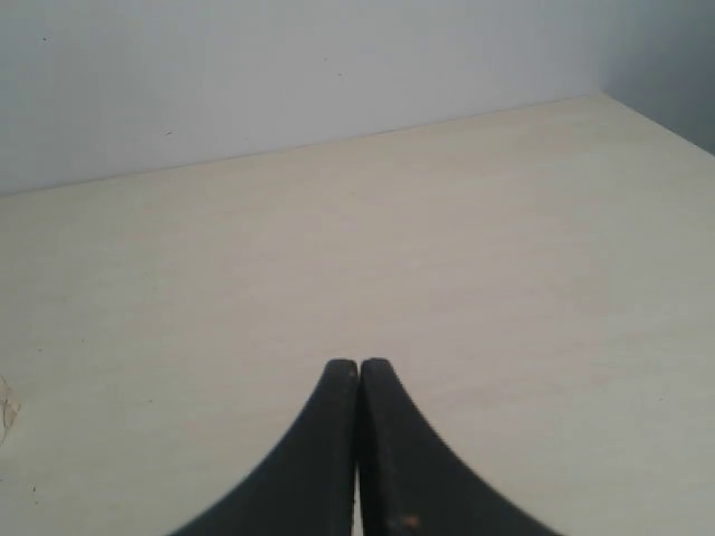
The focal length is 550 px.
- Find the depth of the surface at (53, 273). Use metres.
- 0.493 metres
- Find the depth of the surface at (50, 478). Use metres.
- 0.319 metres
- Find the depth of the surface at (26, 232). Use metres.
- 0.560 metres
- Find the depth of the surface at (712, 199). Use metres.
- 0.486 metres
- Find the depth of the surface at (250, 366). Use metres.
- 0.375 metres
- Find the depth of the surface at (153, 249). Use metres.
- 0.509 metres
